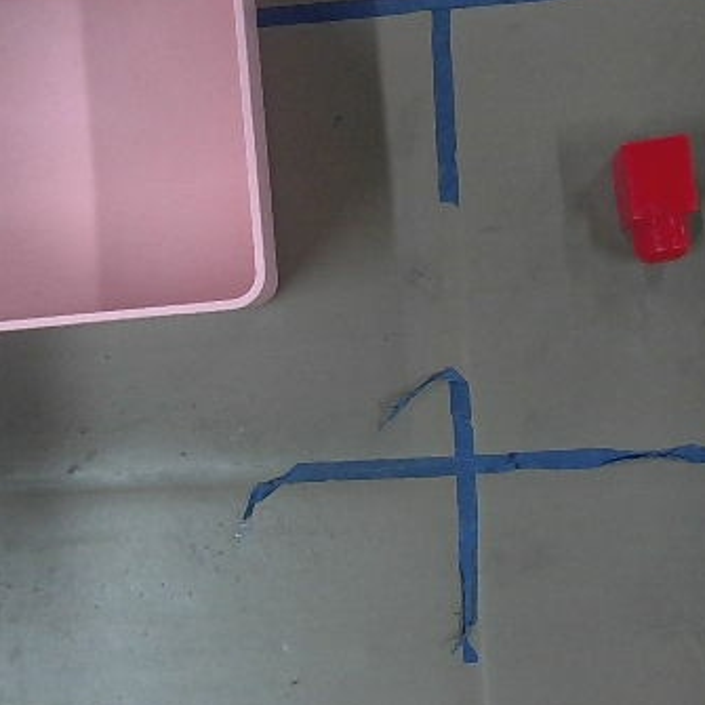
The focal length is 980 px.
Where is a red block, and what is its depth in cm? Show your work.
Pixel: (653, 194)
Endpoints: (650, 137), (664, 261)
Span in pixels = sqrt((664 - 650)^2 + (261 - 137)^2) = 125 px
Physical span ≈ 5.8 cm
Depth = focal length * physical span / span in pixels = 980 * 5.8 / 125 = 45.5 cm
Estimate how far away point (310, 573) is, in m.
0.510
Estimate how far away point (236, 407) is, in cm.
51.3
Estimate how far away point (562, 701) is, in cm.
49.9
